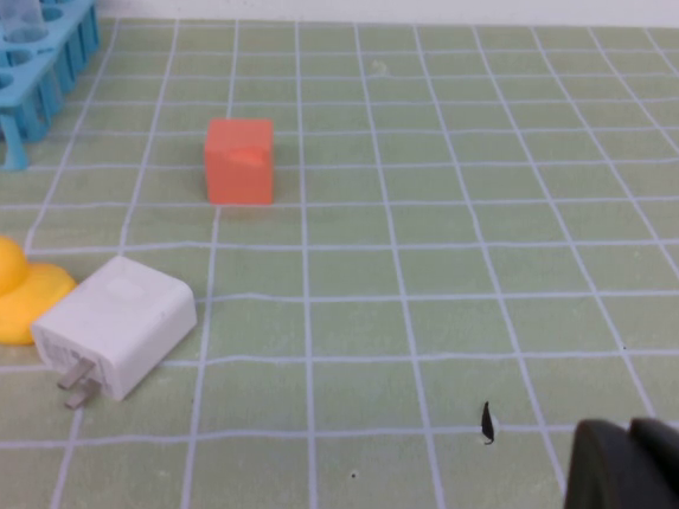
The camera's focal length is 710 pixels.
If I'm looking through this camera, how far away is the white charger seen at (116,323) (cm)? Reply in plain English. It's about 31.1 centimetres away.
Find the distance between pixel (461,12) and the camera. Report lengths in cm. Reply in plain English. Maybe 65.9 centimetres.
i need the depth for pixel (619,17)
Report lengths in cm. Reply in plain English. Roughly 67.0 centimetres from the viewpoint.
Tell me which of pixel (517,277) and pixel (289,141) is more distant from the lens. Reply in plain English. It would be pixel (289,141).
Order pixel (316,134) and pixel (360,63) by distance to the camera: which is closest? Reply in plain English. Looks like pixel (316,134).
distance from pixel (517,277) to the white charger seen at (116,323) (cm)? Reply in plain English. Roughly 21.0 centimetres in a straight line.
